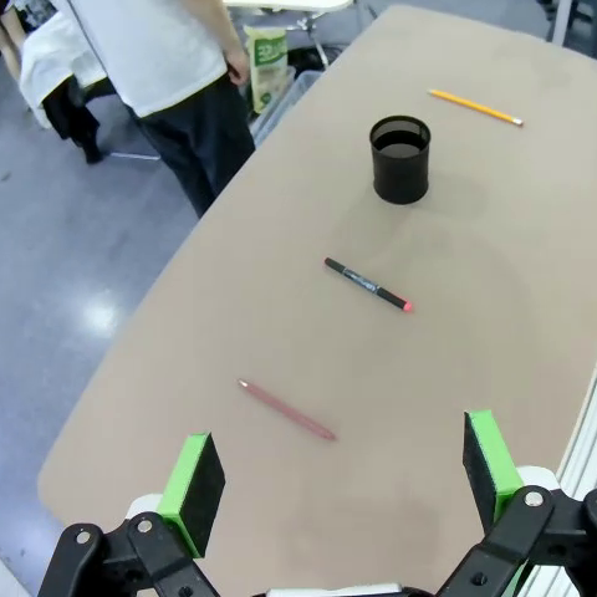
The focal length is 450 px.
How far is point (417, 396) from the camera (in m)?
0.527
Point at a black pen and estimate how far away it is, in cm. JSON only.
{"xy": [372, 286], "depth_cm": 58.6}
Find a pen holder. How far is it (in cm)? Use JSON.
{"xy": [399, 137], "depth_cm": 61.1}
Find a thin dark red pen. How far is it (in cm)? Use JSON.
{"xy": [259, 392], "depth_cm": 55.2}
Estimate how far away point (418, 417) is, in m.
0.517
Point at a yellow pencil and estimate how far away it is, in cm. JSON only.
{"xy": [438, 93], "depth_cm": 72.9}
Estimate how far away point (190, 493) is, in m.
0.111
